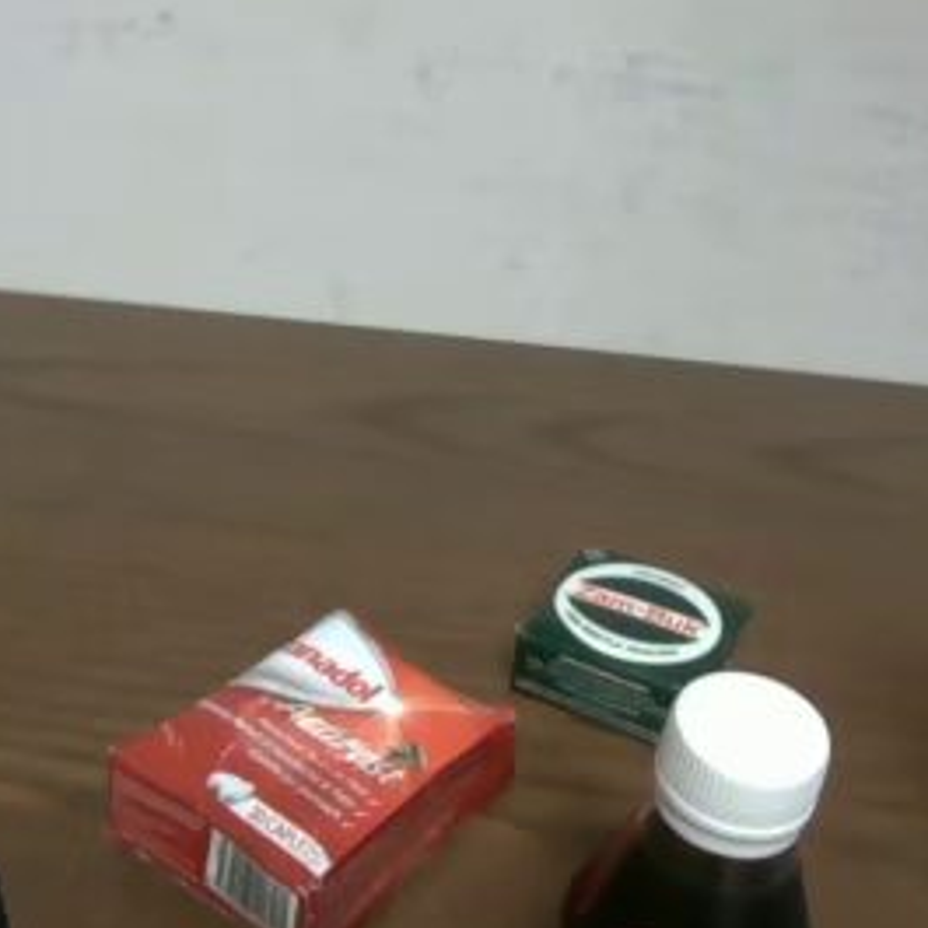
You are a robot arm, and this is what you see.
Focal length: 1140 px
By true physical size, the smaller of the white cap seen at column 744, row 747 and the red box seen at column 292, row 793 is the white cap.
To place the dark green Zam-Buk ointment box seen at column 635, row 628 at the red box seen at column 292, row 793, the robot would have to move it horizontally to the left in the image.
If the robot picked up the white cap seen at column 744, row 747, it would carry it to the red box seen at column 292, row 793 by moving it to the left in the frame.
